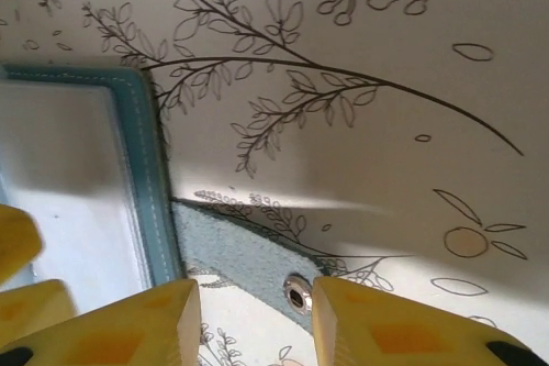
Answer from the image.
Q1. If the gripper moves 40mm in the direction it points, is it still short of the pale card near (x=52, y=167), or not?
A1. Yes

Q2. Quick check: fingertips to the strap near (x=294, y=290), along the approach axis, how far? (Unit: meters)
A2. Roughly 0.021m.

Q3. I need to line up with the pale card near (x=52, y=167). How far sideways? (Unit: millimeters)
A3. Something like 65mm to the left.

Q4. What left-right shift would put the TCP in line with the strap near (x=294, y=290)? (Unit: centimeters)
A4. Should be 1.1cm to the right.

